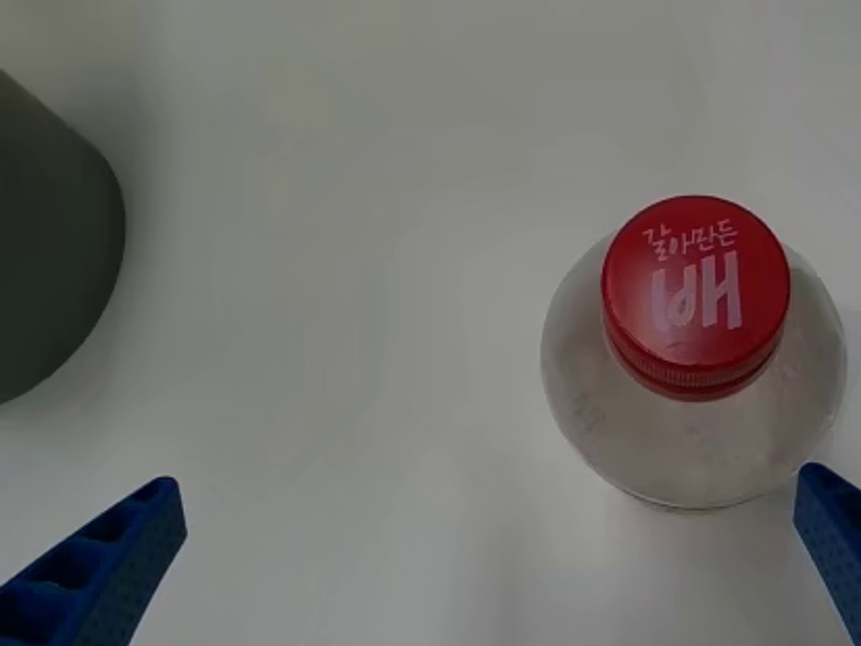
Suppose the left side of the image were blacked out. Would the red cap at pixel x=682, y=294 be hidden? no
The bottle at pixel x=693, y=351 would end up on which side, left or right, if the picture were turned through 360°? right
